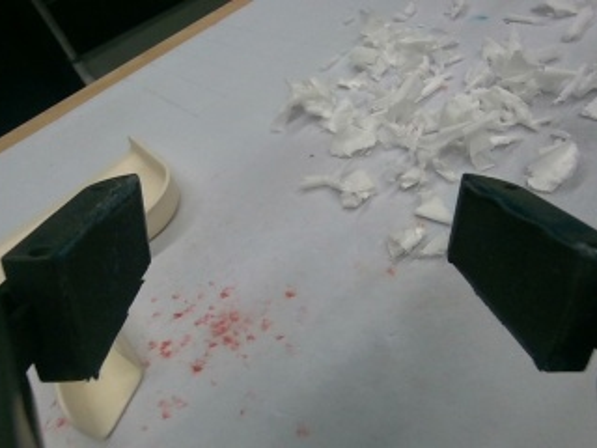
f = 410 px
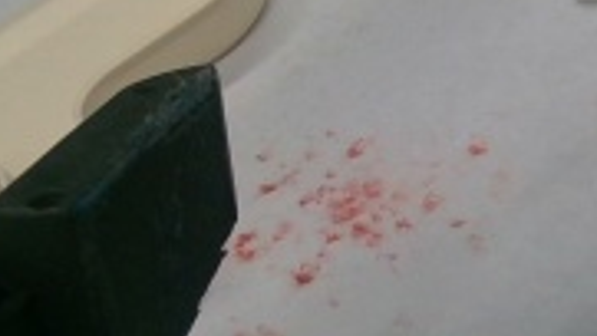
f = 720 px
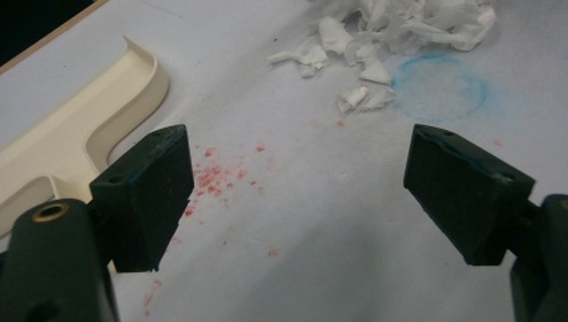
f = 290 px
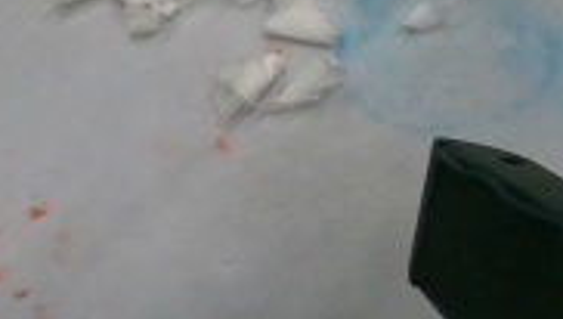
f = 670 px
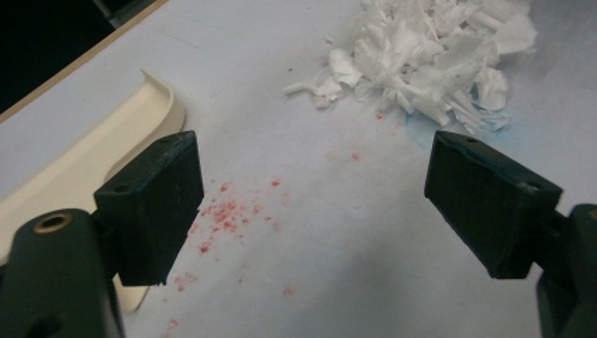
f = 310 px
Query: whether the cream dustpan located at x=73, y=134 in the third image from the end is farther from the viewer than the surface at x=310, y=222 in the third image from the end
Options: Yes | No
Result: Yes
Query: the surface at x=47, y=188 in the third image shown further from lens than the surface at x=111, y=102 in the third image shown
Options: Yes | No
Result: No
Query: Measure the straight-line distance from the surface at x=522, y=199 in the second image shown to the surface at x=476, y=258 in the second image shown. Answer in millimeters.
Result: 18 millimeters
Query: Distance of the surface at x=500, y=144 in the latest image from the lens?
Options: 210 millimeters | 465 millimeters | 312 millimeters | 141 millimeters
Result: 141 millimeters
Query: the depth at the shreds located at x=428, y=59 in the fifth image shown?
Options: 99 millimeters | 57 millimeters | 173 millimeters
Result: 173 millimeters
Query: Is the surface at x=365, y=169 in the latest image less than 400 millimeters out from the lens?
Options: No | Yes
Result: Yes
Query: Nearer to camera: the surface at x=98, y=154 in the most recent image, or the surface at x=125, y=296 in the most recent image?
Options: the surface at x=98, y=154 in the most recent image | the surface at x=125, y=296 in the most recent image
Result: the surface at x=125, y=296 in the most recent image
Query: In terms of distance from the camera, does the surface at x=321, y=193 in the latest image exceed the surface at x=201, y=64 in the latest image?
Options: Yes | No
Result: No
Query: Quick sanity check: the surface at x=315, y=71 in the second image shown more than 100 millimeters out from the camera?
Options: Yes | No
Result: Yes
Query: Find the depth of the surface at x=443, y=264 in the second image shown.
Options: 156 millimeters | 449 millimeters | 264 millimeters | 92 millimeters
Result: 156 millimeters
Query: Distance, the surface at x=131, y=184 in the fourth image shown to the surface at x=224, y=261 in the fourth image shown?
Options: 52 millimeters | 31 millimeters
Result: 31 millimeters
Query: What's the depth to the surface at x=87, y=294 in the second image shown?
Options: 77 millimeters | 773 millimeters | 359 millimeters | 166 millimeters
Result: 77 millimeters
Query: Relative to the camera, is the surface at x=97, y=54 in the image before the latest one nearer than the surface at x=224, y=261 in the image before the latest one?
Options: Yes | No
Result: No
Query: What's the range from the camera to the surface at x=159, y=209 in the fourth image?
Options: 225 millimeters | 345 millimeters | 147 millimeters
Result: 147 millimeters
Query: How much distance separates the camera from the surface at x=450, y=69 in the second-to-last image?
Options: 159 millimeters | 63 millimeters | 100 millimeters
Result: 159 millimeters
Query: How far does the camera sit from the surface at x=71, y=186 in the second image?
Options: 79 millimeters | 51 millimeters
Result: 79 millimeters
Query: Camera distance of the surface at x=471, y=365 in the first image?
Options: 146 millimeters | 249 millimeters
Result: 146 millimeters
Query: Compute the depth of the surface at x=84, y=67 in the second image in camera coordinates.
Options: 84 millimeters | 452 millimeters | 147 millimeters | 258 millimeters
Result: 258 millimeters
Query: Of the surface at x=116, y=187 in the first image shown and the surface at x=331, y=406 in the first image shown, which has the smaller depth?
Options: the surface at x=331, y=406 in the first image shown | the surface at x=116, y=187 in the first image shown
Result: the surface at x=116, y=187 in the first image shown
